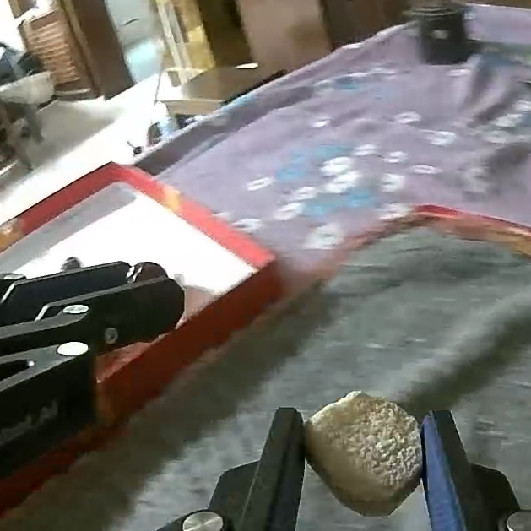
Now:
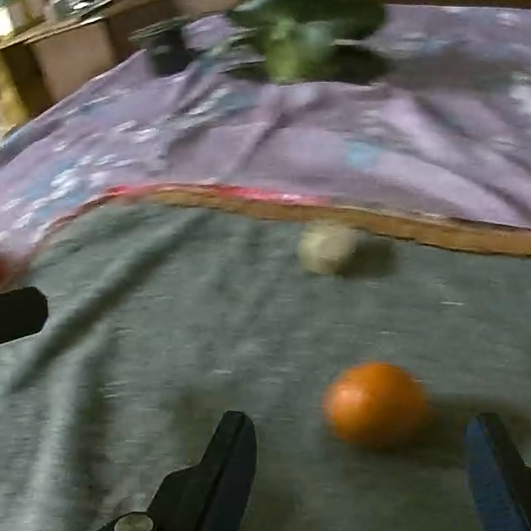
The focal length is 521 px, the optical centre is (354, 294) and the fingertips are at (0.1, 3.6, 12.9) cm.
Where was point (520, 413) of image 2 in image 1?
out of view
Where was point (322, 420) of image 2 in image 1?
out of view
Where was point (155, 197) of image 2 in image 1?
[503, 238]
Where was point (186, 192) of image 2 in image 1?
out of view
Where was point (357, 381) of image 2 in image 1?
out of view
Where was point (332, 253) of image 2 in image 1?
out of view
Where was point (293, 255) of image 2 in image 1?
out of view
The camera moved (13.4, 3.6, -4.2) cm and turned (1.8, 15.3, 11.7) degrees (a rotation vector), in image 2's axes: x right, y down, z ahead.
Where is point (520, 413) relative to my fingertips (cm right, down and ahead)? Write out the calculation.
In image 1: out of view, so can't triangulate
Estimated depth ≈ 19.1 cm
Right of the camera ≈ 6.4 cm
Down from the camera ≈ 4.6 cm
Offset = (right, down, depth) - fingertips = (6.4, 4.6, 19.1) - (0.1, 3.6, 12.9) = (6.3, 1.0, 6.2) cm
Would the fingertips close on that exact spot? no
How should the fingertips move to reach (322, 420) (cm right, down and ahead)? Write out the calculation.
In image 1: out of view, so can't triangulate
Estimated depth ≈ 20.3 cm
Right of the camera = (x - centre x) * depth / focal length = (322 - 354) * 20.3 / 521 = -1.2 cm
Down from the camera = (y - centre y) * depth / focal length = (420 - 294) * 20.3 / 521 = 4.9 cm
Offset = (right, down, depth) - fingertips = (-1.2, 4.9, 20.3) - (0.1, 3.6, 12.9) = (-1.3, 1.3, 7.4) cm
Would the fingertips close on that exact spot? no
